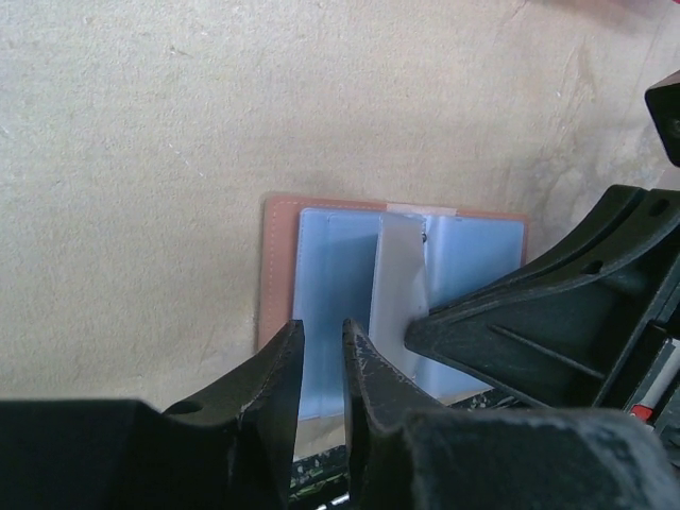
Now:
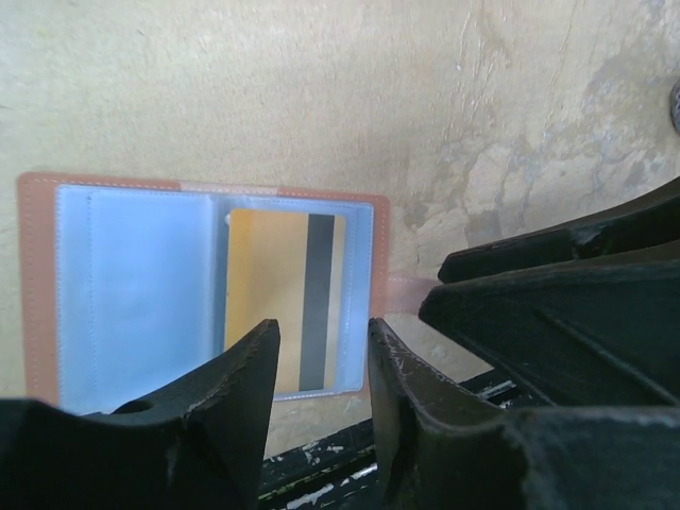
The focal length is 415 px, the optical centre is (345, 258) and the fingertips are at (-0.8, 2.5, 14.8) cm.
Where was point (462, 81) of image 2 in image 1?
[559, 106]
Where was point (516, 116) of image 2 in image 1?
[592, 146]
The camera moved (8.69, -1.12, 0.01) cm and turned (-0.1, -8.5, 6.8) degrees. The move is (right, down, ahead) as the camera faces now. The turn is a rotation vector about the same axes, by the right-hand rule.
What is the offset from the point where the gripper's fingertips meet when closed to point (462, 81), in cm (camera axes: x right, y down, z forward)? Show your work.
In image 1: (559, 106)
Lens distortion: small
Without the rotation = (559, 106) rotated by (0.1, 8.5, -6.8) degrees = (622, 61)
Parallax in x = 622 - 462 = 160 px
Pixels from centre = 622 - 345 = 277 px
Depth = (focal length × move right - pixels from centre × move ahead) / parallax = (415 × 8.69 - 277 × 0.01) / 160 = (3606.35 - 2.77) / 160 = 3603.58 / 160 = 22.5 cm
Right of the camera ≈ 6.5 cm
Down from the camera ≈ -9.8 cm
From the fingertips = (right, down, depth) - fingertips = (6.5, -9.8, 22.5) - (-0.8, 2.5, 14.8) = (7.3, -12.3, 7.7) cm
If I closed now, would that point be between the fingertips? no
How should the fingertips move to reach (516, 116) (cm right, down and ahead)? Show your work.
In image 1: (592, 146)
Lens distortion: small
Without the rotation = (592, 146) rotated by (0.1, 8.5, -6.8) degrees = (667, 98)
Parallax in x = 667 - 516 = 151 px
Pixels from centre = 667 - 345 = 322 px
Depth = (focal length × move right - pixels from centre × move ahead) / parallax = (415 × 8.69 - 322 × 0.01) / 151 = (3606.35 - 3.22) / 151 = 3603.13 / 151 = 23.9 cm
Right of the camera ≈ 10.0 cm
Down from the camera ≈ -8.3 cm
From the fingertips = (right, down, depth) - fingertips = (10.0, -8.3, 23.9) - (-0.8, 2.5, 14.8) = (10.8, -10.8, 9.1) cm
If I closed now, would that point be between the fingertips? no
